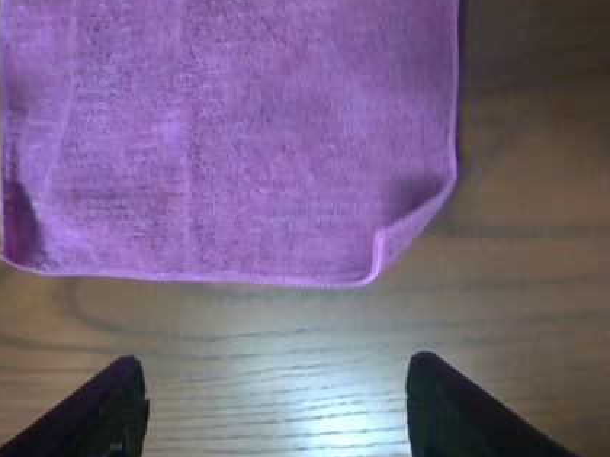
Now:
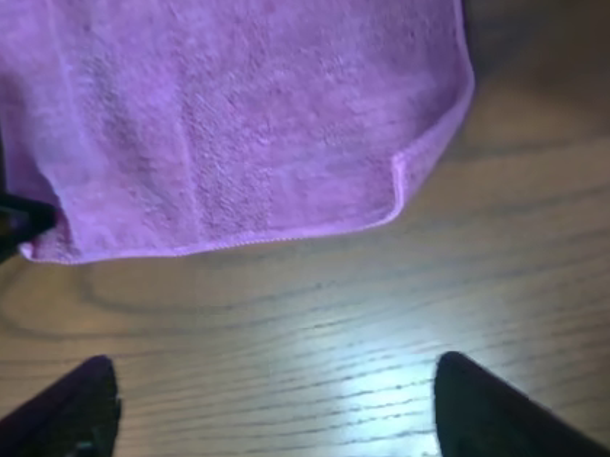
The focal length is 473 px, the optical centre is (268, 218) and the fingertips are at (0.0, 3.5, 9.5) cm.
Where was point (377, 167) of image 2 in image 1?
[362, 234]
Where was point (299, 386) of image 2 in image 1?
[272, 421]
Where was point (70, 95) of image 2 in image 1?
[74, 112]
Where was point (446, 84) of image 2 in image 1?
[433, 175]
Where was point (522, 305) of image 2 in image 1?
[481, 371]
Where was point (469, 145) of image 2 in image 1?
[451, 223]
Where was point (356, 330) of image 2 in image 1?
[332, 374]
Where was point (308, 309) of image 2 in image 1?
[288, 350]
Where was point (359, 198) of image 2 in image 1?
[341, 258]
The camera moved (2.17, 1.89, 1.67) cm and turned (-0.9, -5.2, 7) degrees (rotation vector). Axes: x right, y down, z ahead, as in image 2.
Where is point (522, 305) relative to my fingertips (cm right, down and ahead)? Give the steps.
Same point in image 1: (481, 371)
Lens distortion: small
Corrected for the turn = (481, 371) rotated by (0.9, 5.2, -7) degrees = (552, 339)
Shift in y = 339 - 305 = 34 px
Pixels from centre = 339 - 218 = 121 px
Depth = (focal length × move down - pixels from centre × move ahead) / shift = (473 × 1.89 - 121 × 1.67) / 34 = (893.97 - 202.07) / 34 = 691.9 / 34 = 20.3 cm
Right of the camera = (x - centre x) × depth / focal length = (522 - 268) × 20.3 / 473 = 10.9 cm
Down from the camera = (y - centre y) × depth / focal length = (305 - 218) × 20.3 / 473 = 3.7 cm
From the fingertips = (right, down, depth) - fingertips = (10.9, 3.7, 20.3) - (0.0, 3.5, 9.5) = (10.9, 0.2, 10.8) cm
Would closing now pinch that exact spot? no
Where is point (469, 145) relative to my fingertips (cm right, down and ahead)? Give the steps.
Same point in image 1: (451, 223)
Lens distortion: small
Corrected for the turn = (451, 223) rotated by (0.9, 5.2, -7) degrees = (501, 190)
Shift in y = 190 - 145 = 45 px
Pixels from centre = 190 - 218 = -28 px
Depth = (focal length × move down - pixels from centre × move ahead) / shift = (473 × 1.89 - (-28) × 1.67) / 45 = (893.97 - (-46.76)) / 45 = 940.73 / 45 = 20.9 cm
Right of the camera = (x - centre x) × depth / focal length = (469 - 268) × 20.9 / 473 = 8.9 cm
Down from the camera = (y - centre y) × depth / focal length = (145 - 218) × 20.9 / 473 = -3.2 cm
From the fingertips = (right, down, depth) - fingertips = (8.9, -3.2, 20.9) - (0.0, 3.5, 9.5) = (8.9, -6.7, 11.4) cm
Would closing now pinch that exact spot? no
